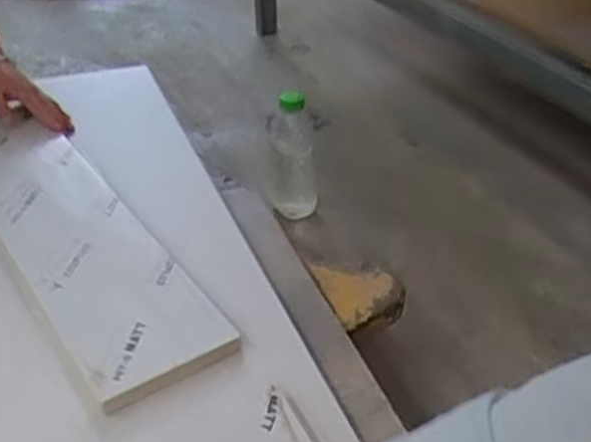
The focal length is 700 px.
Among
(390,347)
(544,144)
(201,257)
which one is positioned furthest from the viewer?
(544,144)

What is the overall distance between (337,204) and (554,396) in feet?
2.632

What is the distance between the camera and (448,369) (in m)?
0.914

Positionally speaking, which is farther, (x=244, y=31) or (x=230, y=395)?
(x=244, y=31)

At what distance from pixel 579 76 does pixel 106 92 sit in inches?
28.97

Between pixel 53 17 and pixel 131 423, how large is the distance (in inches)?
58.07

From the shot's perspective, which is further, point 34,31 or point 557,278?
point 34,31

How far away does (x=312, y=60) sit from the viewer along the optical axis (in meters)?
1.679

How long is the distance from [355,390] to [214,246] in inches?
9.69

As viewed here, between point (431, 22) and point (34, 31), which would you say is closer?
point (431, 22)

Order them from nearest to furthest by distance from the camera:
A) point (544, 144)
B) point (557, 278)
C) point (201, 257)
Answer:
point (201, 257)
point (557, 278)
point (544, 144)

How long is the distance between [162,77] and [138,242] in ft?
2.444

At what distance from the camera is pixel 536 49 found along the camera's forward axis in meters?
0.972

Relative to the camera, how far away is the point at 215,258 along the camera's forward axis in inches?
32.03

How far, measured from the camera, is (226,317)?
0.747m

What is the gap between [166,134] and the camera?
106.0 centimetres

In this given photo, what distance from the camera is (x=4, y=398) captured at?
2.155 ft

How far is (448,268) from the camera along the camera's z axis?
1.096 m

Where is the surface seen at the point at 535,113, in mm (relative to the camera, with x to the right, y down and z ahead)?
(422, -188, 1216)

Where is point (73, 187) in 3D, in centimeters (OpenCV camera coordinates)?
(-28.4, -4.3, 90.2)

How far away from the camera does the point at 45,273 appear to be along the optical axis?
2.526 feet

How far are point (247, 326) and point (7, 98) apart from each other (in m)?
0.528

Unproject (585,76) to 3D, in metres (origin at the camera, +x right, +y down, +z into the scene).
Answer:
(0.388, -0.194, 0.924)
